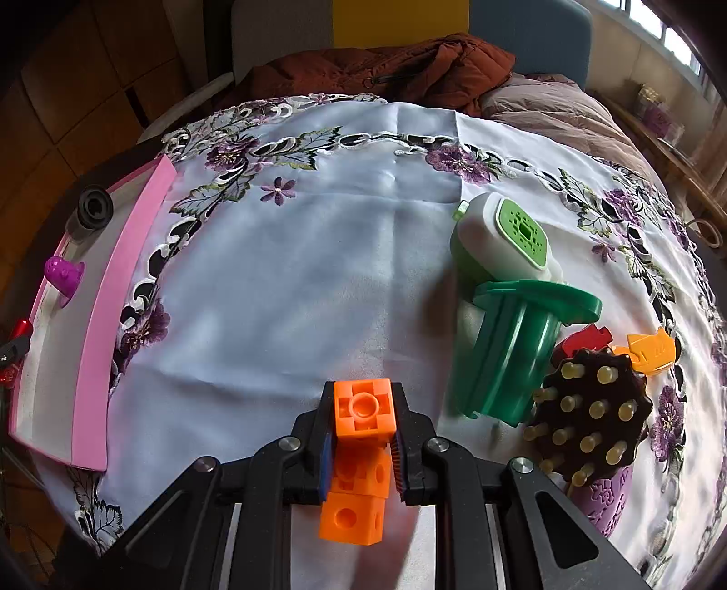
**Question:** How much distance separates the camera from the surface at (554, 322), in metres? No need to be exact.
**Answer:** Approximately 0.10 m

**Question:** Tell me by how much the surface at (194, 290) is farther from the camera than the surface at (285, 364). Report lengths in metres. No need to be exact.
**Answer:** Approximately 0.02 m

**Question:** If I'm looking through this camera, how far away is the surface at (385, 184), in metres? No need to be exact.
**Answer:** Approximately 0.19 m

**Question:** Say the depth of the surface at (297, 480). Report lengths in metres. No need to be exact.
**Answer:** Approximately 0.07 m

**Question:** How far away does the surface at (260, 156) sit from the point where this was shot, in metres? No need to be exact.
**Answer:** Approximately 0.22 m

